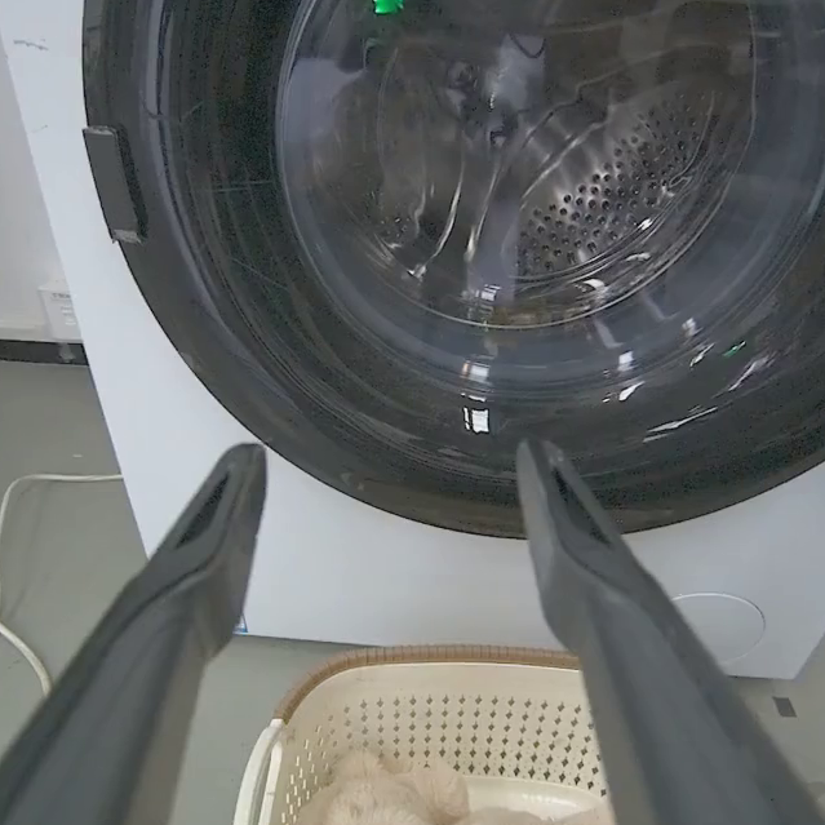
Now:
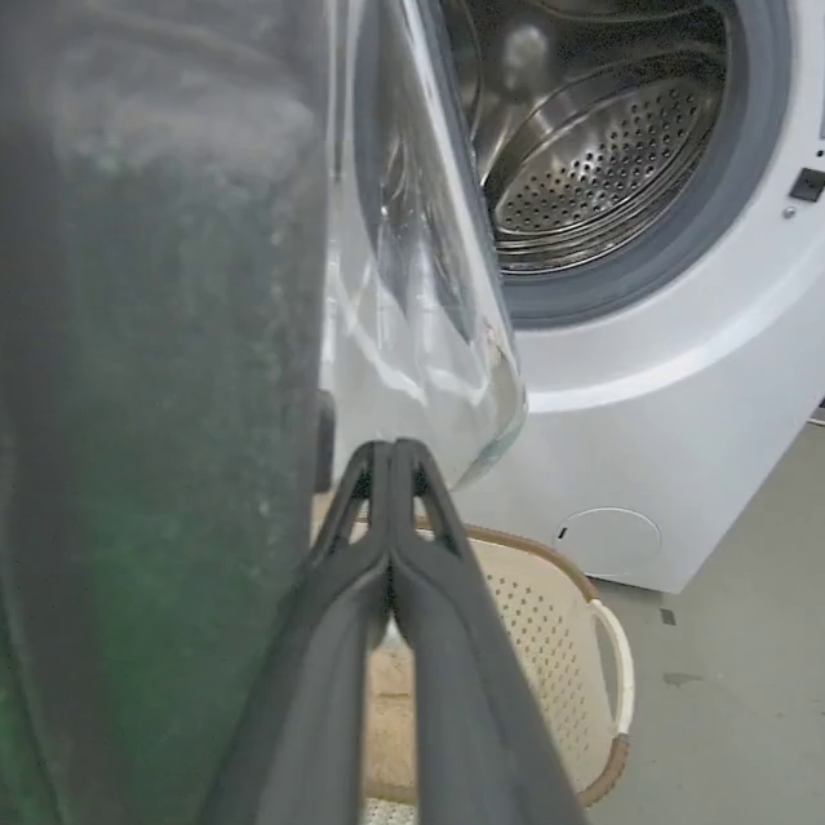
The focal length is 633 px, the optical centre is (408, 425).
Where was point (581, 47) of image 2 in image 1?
[566, 63]
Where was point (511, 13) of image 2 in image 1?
[482, 45]
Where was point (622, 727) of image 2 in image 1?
out of view
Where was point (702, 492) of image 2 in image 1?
[809, 561]
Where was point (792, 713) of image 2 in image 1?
out of view
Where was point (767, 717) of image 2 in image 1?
out of view
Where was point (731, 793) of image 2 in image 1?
out of view
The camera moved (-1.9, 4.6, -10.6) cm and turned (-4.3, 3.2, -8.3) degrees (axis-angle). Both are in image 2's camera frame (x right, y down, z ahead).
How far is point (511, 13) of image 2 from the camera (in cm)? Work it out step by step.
Same point in image 1: (482, 45)
Lens distortion: too large to triangulate
Depth: about 69.7 cm
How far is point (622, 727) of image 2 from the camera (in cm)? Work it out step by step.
Same point in image 1: out of view, so can't triangulate
Depth: about 44.5 cm
